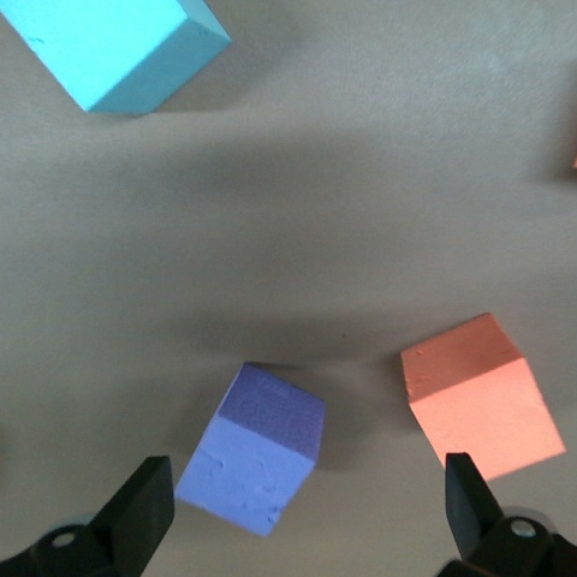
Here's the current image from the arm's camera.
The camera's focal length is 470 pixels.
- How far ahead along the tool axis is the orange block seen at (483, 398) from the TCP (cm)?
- Approx. 6.1 cm
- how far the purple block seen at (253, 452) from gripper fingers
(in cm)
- Approx. 9.4 cm
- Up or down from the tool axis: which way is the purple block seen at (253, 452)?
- Down
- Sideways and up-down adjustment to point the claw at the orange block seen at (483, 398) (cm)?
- 8.1 cm right, then 0.0 cm up
